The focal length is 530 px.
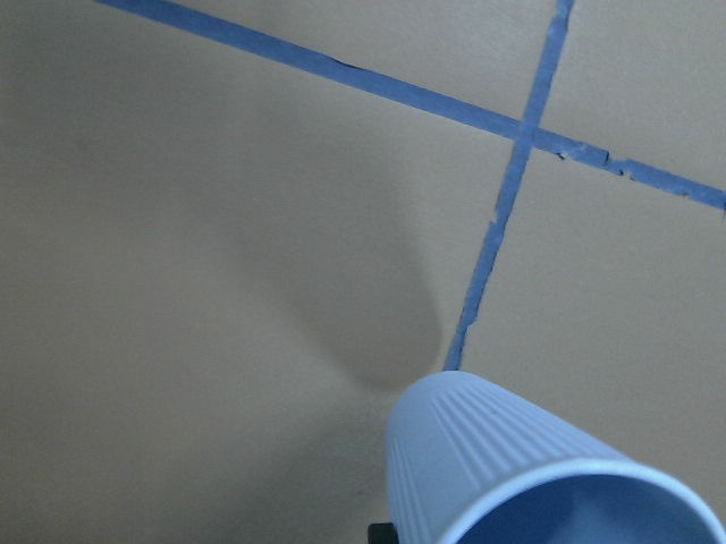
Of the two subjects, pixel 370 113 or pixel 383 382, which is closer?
pixel 370 113

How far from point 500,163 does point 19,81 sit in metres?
0.22

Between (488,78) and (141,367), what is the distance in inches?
8.57

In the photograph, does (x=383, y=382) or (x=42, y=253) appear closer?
(x=42, y=253)

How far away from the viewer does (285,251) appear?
25.4 centimetres

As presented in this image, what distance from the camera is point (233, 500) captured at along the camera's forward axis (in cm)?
26.8

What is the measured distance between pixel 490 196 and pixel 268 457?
174 mm

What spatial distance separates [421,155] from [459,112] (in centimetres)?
2.8

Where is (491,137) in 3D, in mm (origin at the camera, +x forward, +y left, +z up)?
(262, -64, 68)

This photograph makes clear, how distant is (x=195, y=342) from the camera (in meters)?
0.25

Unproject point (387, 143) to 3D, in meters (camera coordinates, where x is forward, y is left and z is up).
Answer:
(0.254, -0.011, 0.064)

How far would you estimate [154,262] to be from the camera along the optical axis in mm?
245

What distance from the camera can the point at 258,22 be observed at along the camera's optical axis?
0.24 metres

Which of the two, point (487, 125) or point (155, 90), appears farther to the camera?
point (487, 125)

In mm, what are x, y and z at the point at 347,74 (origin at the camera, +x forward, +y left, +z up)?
(246, 7, 94)

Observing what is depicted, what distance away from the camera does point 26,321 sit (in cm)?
23.9

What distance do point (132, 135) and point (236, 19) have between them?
69 mm

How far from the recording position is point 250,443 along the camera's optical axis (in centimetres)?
26.5

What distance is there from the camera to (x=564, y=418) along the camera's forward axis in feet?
0.96

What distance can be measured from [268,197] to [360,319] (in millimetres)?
75

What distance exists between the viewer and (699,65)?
0.902ft
